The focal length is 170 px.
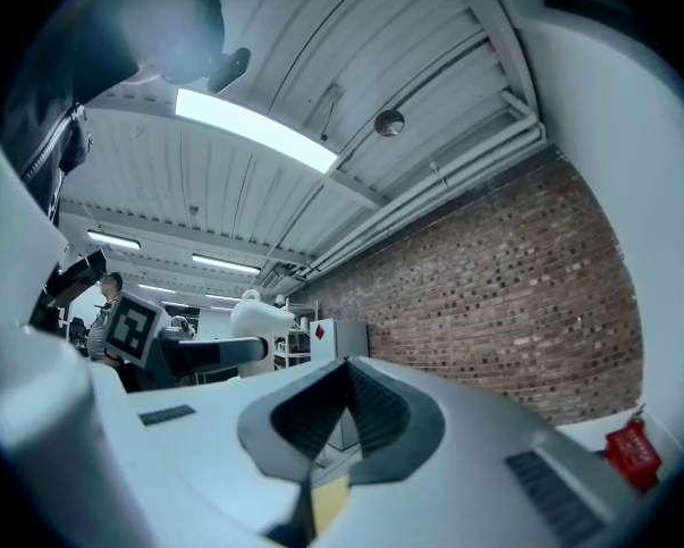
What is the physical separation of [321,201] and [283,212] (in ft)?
1.770

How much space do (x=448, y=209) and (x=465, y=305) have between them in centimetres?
96.1

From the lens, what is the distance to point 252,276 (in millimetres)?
4018

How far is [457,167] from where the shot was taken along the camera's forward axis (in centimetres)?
107.0

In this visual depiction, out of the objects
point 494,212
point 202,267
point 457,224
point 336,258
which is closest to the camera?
point 494,212

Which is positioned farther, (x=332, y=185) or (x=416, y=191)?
(x=332, y=185)

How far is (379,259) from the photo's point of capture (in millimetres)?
2161

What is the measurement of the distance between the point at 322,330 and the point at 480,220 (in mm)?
1935

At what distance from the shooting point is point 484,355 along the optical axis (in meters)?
1.025

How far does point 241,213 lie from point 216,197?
15.10 inches

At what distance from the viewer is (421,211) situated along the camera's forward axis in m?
1.620

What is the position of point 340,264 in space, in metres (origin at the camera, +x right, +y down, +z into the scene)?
(-0.020, -0.152, 2.858)

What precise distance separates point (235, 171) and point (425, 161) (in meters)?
1.927

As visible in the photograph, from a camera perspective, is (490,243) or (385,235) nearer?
(490,243)

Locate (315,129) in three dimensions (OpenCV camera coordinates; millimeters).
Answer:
(-224, -1171, 1134)

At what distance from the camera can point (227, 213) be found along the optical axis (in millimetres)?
1962

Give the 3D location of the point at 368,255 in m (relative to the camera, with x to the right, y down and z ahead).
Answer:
(0.364, -0.253, 2.349)

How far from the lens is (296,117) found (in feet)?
3.336

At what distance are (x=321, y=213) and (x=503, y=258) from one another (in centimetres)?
203.7

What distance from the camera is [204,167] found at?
1281 millimetres

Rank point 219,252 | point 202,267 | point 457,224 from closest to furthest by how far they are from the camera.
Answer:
point 457,224
point 219,252
point 202,267

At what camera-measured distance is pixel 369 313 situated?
214.1cm

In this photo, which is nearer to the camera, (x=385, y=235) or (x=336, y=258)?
(x=385, y=235)
